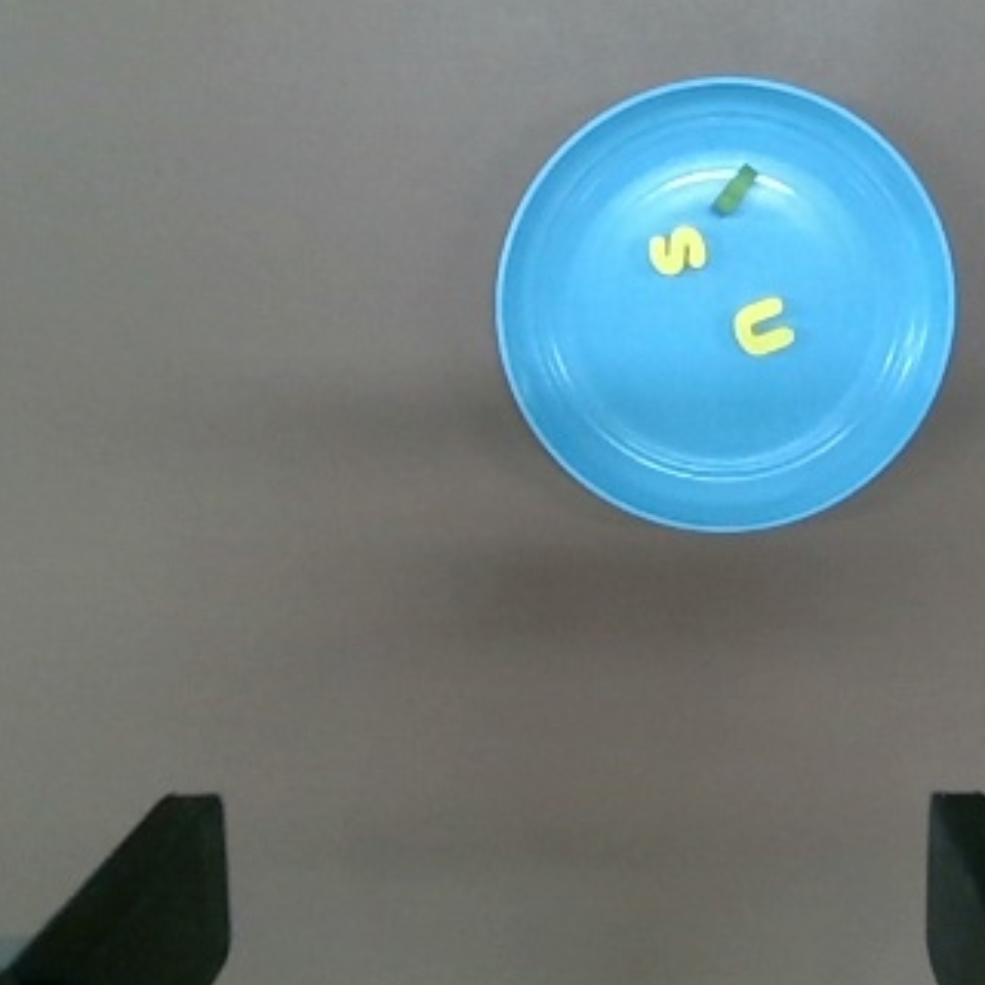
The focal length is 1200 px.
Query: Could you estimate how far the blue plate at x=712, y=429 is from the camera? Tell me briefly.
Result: The blue plate at x=712, y=429 sits about 540 millimeters away.
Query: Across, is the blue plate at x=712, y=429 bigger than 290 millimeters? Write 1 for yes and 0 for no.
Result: 0
